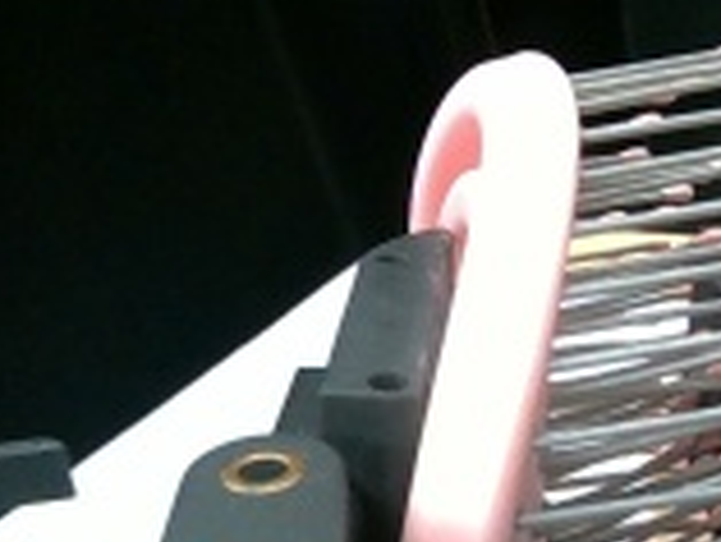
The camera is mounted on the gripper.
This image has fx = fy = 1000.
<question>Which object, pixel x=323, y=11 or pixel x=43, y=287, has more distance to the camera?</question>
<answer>The farther one is pixel x=323, y=11.</answer>
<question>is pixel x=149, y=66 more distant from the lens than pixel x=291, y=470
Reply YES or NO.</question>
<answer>YES.</answer>
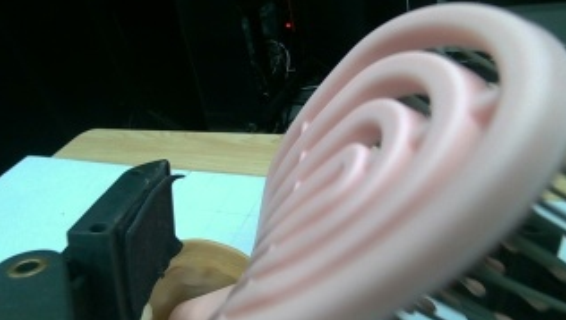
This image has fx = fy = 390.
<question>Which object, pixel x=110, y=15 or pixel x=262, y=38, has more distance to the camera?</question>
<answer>The farther one is pixel x=262, y=38.</answer>
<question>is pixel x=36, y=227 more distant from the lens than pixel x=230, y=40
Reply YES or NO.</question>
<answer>NO.</answer>
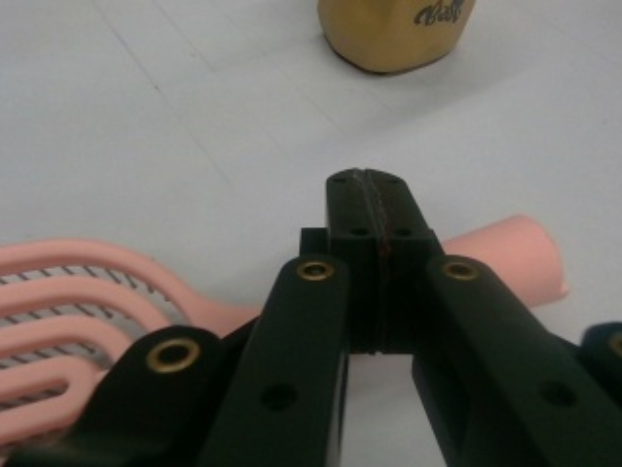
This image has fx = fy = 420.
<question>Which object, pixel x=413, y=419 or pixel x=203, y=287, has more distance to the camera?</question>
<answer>The farther one is pixel x=203, y=287.</answer>
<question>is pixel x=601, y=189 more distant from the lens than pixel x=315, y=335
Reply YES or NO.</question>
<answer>YES.</answer>
